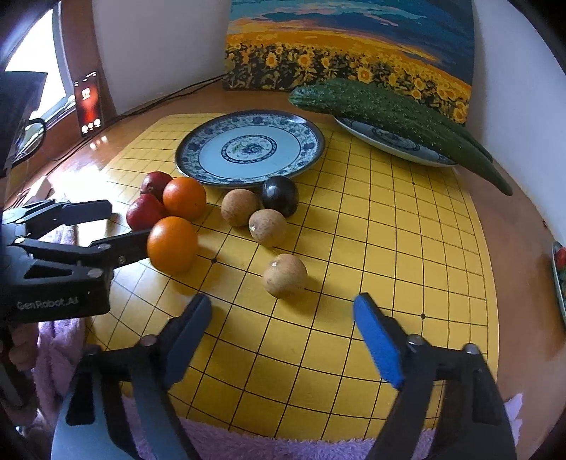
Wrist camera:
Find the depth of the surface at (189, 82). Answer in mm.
395

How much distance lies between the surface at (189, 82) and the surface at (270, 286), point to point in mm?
542

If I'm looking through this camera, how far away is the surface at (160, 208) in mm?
136

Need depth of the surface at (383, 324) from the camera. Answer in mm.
78

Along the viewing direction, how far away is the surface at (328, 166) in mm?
196

